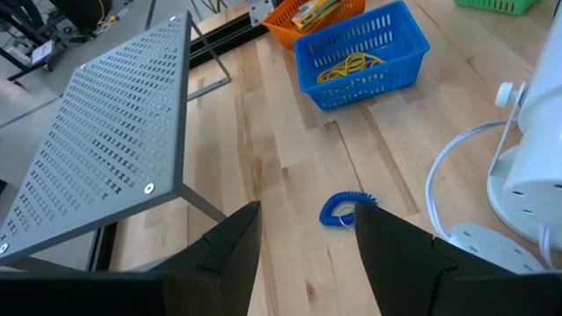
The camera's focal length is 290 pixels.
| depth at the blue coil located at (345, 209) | 31.0 centimetres |
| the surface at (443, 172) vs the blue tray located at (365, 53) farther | The blue tray located at (365, 53) |
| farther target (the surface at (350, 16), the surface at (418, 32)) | The surface at (350, 16) |
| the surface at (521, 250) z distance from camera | 21.9 centimetres |
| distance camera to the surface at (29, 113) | 308.0 centimetres |
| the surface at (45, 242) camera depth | 25.9 centimetres |
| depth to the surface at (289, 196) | 34.7 centimetres |
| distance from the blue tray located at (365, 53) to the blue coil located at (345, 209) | 23.4 centimetres |
